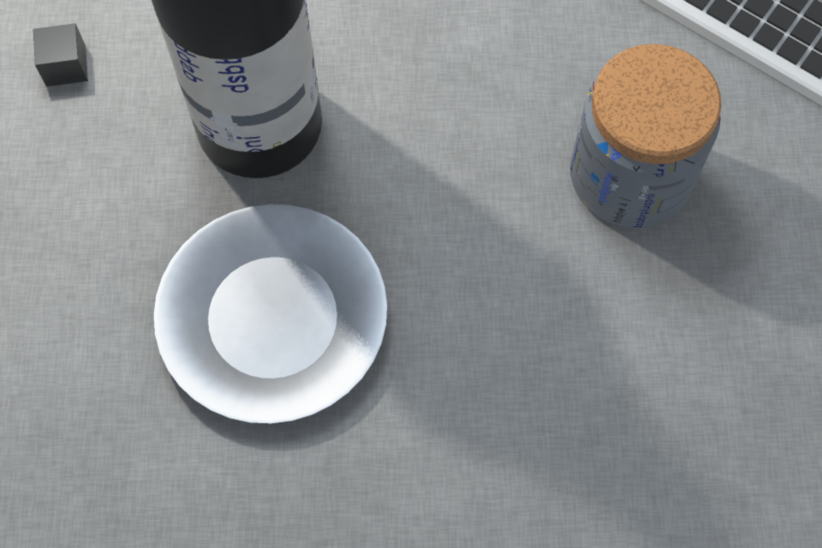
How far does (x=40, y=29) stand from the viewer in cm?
88.8

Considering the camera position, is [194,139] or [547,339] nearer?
[547,339]

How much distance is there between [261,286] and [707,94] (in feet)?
1.015

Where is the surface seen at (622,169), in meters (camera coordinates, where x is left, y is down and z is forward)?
(-0.130, -0.064, 0.789)

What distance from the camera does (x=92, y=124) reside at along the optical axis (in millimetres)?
894

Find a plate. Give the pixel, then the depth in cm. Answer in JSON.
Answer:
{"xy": [270, 313], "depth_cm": 83.8}

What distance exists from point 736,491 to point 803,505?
4.1cm

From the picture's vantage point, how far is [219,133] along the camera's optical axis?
0.824 m

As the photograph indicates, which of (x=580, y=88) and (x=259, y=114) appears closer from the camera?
(x=259, y=114)

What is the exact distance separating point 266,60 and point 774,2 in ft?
1.271

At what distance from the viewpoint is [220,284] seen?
845mm

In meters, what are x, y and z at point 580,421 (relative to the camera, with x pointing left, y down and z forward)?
(-0.108, 0.094, 0.815)

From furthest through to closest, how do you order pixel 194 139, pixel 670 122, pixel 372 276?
pixel 194 139 > pixel 372 276 > pixel 670 122

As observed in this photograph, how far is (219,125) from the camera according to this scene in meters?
0.813

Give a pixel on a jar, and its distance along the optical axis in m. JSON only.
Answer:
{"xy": [645, 134], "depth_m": 0.770}

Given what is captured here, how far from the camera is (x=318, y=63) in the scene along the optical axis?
91.2cm

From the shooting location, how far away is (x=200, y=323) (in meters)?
0.833

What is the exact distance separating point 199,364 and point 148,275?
7.7 cm

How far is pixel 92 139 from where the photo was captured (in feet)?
2.919
